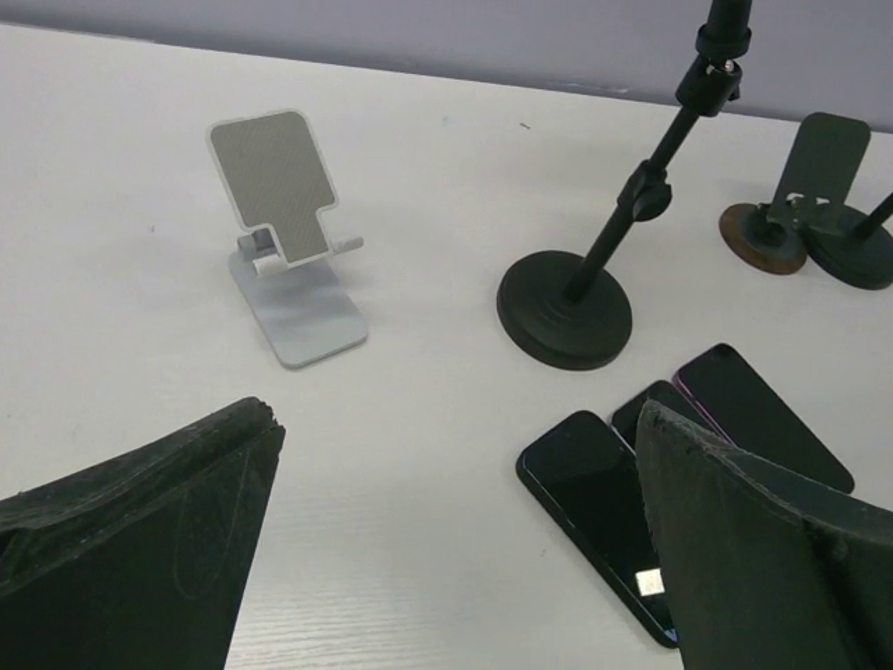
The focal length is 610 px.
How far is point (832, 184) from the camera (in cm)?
53.7
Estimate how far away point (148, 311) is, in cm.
41.3
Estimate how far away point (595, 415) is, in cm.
43.3
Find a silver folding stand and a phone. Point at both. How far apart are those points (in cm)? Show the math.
Silver folding stand: pixel (269, 161), depth ≈ 37.2 cm
Phone: pixel (576, 466), depth ≈ 40.8 cm
Gap in the image plane ≈ 27.6 cm
Depth gap = 40.8 - 37.2 = 3.6 cm
Straight-line distance = √(gap in the image plane² + depth gap²) = √(27.6² + 3.6²) = 27.8 cm
